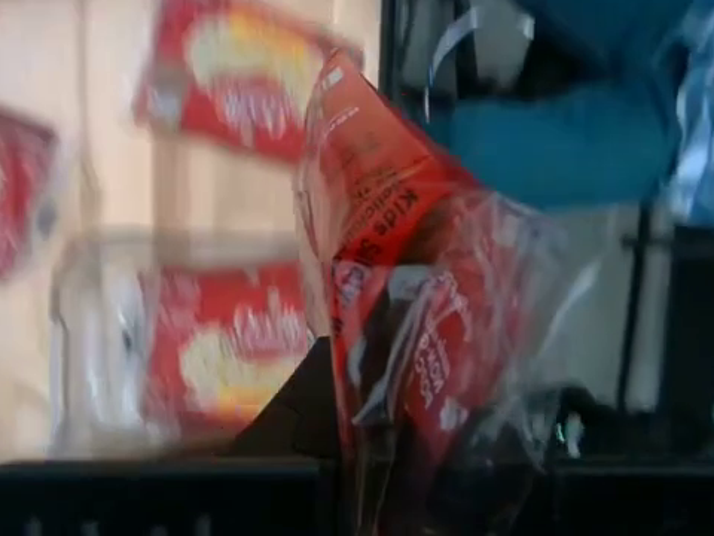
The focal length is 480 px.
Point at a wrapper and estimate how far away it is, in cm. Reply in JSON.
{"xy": [179, 317], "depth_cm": 33.4}
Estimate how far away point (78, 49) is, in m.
0.320
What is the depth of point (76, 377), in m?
0.346
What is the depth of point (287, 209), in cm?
39.7
